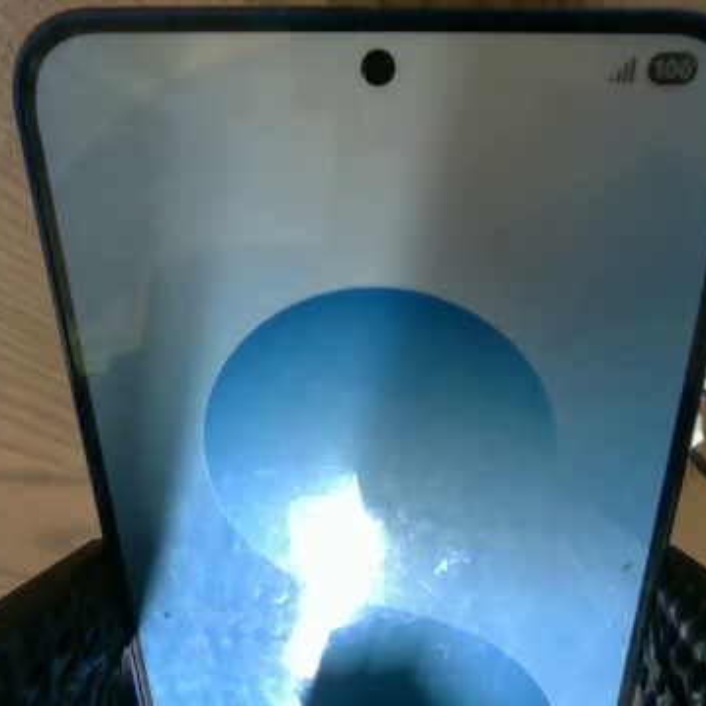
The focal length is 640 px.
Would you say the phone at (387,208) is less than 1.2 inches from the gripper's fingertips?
No

